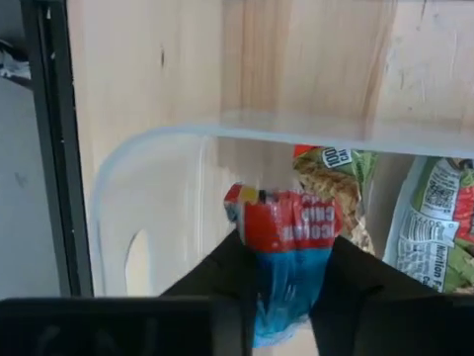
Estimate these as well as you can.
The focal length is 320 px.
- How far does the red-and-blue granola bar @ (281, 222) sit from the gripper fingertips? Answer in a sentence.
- The distance separating the red-and-blue granola bar @ (281, 222) from the fingertips is 38mm.
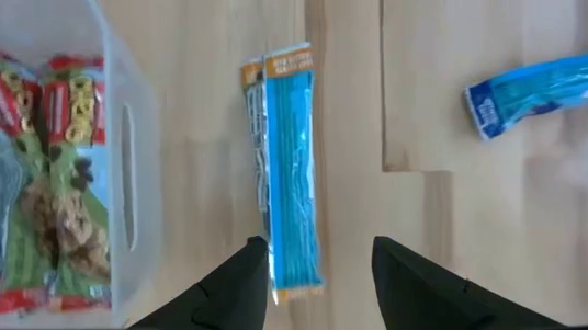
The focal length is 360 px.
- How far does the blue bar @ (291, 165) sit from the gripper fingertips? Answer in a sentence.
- The distance separating the blue bar @ (291, 165) from the fingertips is 84mm.
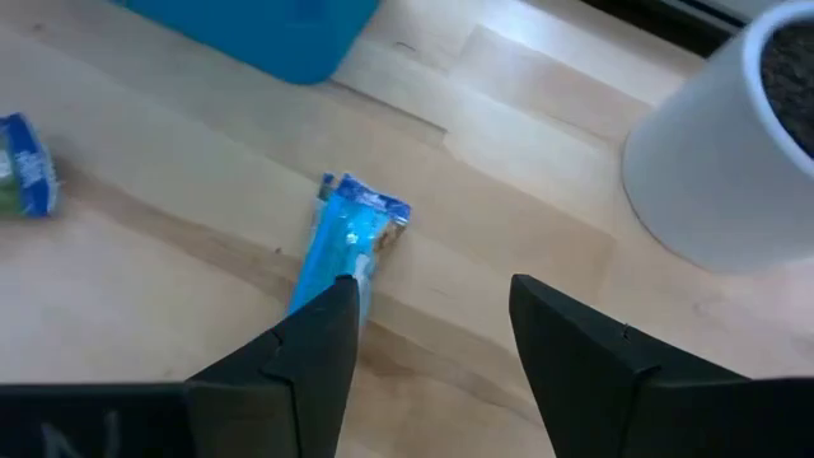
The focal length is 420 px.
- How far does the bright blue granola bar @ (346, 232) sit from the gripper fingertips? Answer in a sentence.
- The distance separating the bright blue granola bar @ (346, 232) from the fingertips is 68mm.
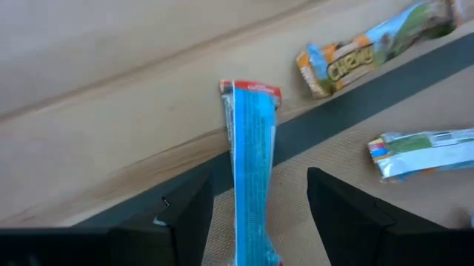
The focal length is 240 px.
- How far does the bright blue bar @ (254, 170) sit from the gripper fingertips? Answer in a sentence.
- The distance separating the bright blue bar @ (254, 170) from the fingertips is 29mm.
